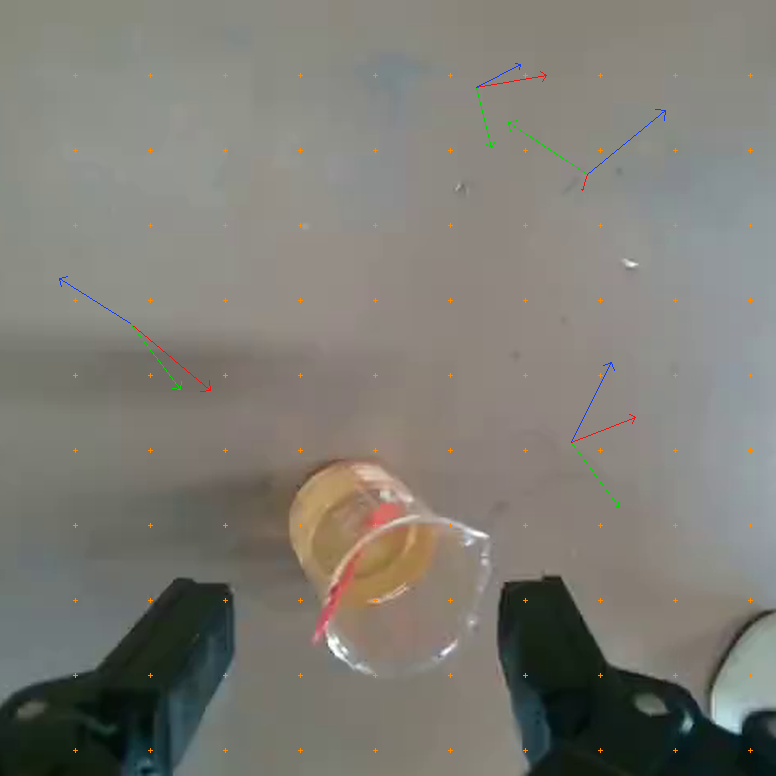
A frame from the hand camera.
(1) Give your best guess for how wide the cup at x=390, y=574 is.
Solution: About 7.6 cm
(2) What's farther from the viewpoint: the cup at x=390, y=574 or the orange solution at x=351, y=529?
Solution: The cup
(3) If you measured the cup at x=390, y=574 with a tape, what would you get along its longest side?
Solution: About 11.0 cm
